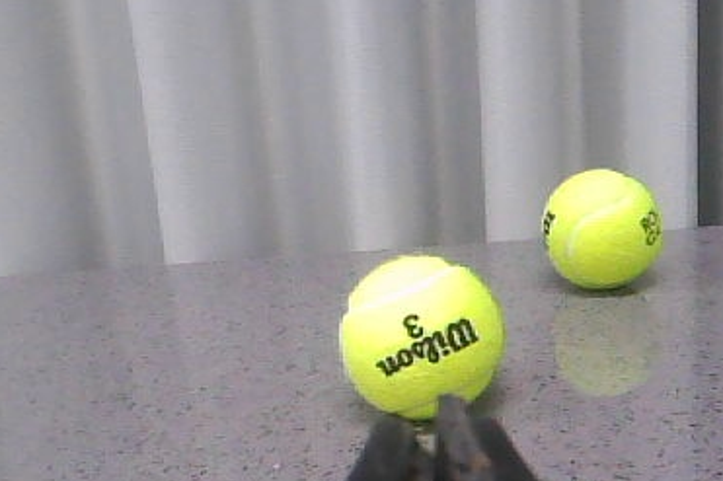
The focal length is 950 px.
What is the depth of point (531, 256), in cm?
63.3
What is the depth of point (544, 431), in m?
0.384
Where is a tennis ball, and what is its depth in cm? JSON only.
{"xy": [421, 335], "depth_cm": 37.2}
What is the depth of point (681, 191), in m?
0.668
